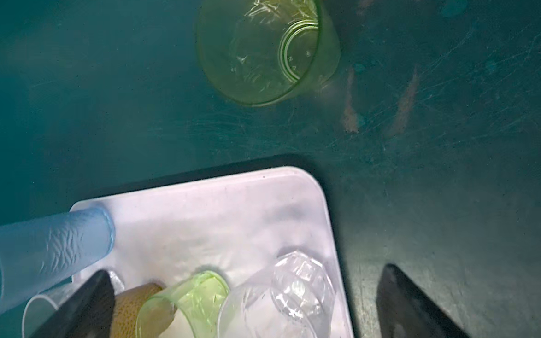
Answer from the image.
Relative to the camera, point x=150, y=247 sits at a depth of 404 millimetres.
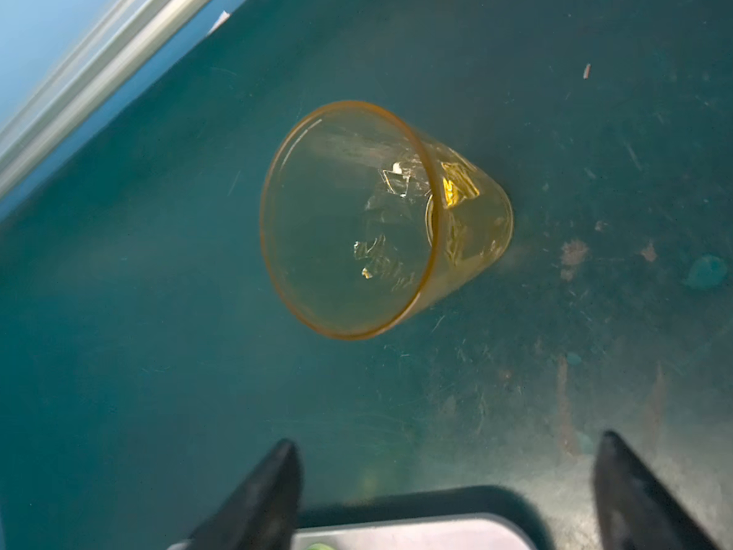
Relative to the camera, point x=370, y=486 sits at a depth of 336 millimetres.
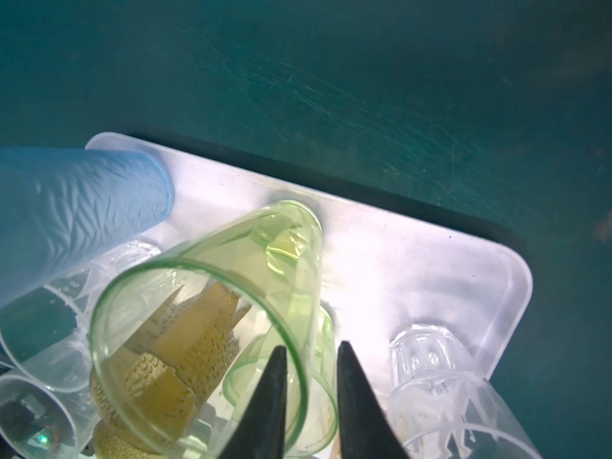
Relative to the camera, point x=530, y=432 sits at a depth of 236 millimetres.
